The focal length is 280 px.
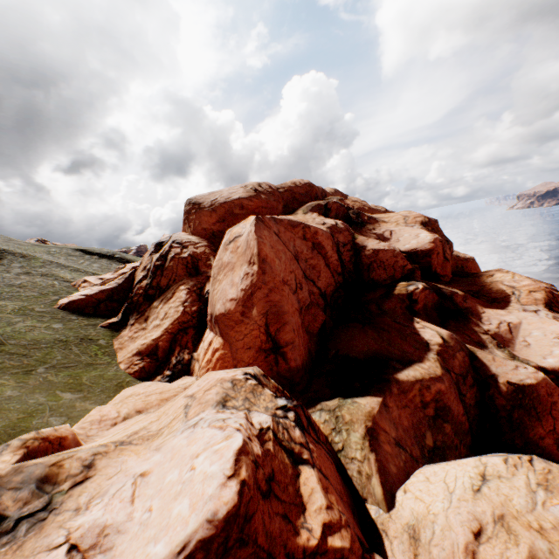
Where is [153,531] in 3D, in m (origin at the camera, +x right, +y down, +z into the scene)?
(-2.88, 5.75, 6.38)

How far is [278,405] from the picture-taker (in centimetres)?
1102

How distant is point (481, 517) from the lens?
793 centimetres

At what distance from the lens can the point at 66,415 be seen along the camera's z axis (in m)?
17.6

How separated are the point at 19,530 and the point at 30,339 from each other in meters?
24.1

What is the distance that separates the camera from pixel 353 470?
1169 cm

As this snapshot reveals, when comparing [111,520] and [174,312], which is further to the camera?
[174,312]

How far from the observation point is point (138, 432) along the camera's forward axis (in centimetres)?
1106

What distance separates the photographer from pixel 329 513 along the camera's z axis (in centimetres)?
767

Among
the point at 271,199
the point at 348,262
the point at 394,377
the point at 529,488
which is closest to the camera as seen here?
the point at 529,488

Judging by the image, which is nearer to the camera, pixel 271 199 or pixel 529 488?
pixel 529 488

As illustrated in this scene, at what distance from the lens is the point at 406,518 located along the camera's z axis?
936cm

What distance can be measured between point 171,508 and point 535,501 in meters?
9.90

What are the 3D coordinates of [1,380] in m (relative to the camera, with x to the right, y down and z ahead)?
(-19.42, 7.04, 19.52)

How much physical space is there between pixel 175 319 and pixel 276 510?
2146 centimetres

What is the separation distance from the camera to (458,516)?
8.19 m

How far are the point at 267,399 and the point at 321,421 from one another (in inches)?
172

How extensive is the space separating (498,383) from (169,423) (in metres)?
21.4

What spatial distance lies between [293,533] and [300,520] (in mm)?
507

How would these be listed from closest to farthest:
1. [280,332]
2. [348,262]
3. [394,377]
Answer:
[394,377] < [280,332] < [348,262]

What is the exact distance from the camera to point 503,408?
1902 centimetres

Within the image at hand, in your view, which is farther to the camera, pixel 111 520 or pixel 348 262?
pixel 348 262

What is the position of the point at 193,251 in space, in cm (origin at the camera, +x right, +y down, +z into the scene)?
(-931, -307, 3023)
